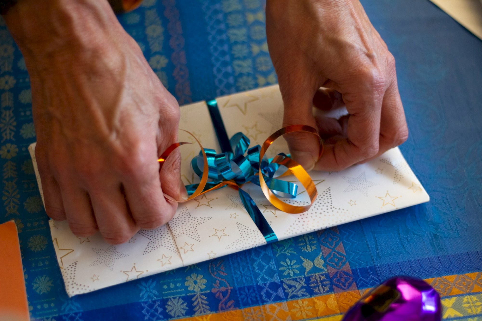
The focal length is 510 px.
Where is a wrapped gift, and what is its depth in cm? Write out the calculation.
Position in the image: (226, 204)
Edge pixels: (58, 253), (399, 152)
Apparent span = √((399 - 58)² + (253 - 152)²) = 356 px
Real span ≈ 24.5 cm
Depth = focal length · real span / apparent span = 510 · 24.5 / 356 = 35.1 cm
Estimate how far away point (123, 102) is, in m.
0.30
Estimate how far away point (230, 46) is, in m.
0.45
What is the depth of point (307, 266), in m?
0.34
